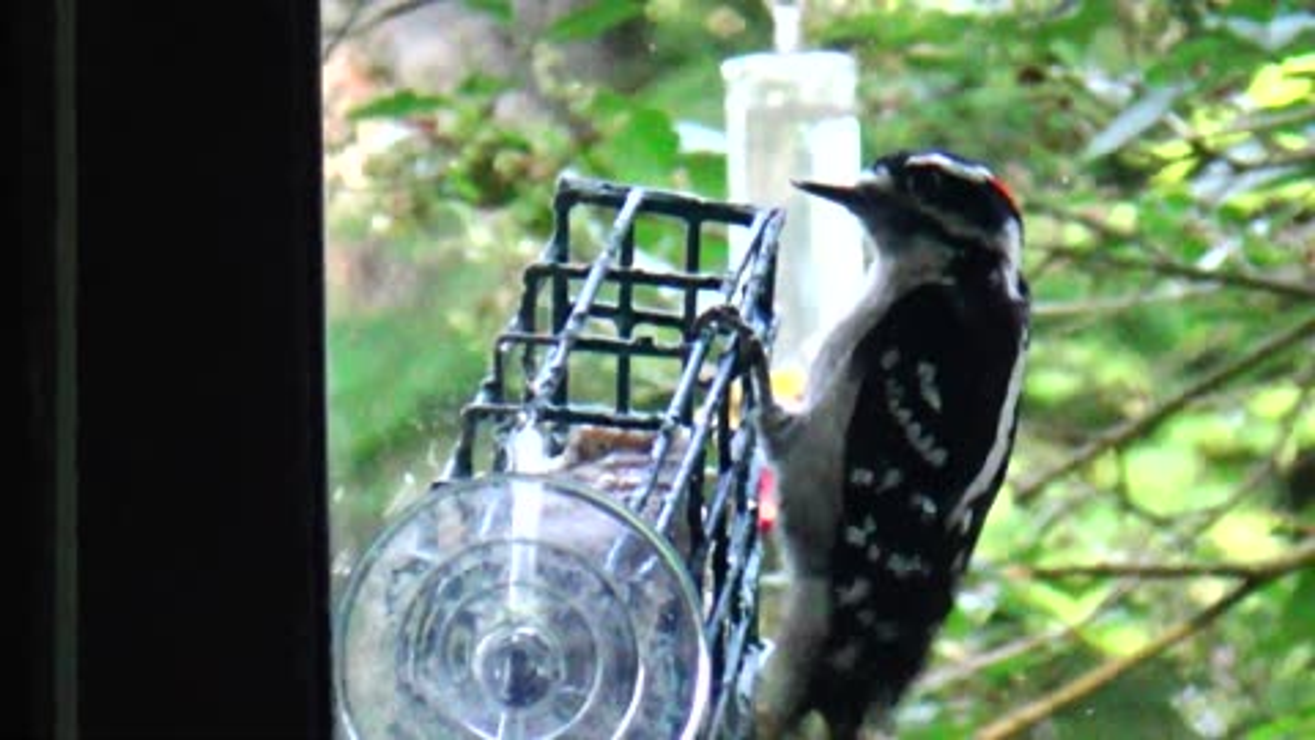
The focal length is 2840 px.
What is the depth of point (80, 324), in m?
0.727
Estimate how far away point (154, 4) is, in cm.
73.3
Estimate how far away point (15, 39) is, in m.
0.722
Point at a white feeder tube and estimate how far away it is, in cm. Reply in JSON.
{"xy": [798, 149], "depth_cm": 81.0}
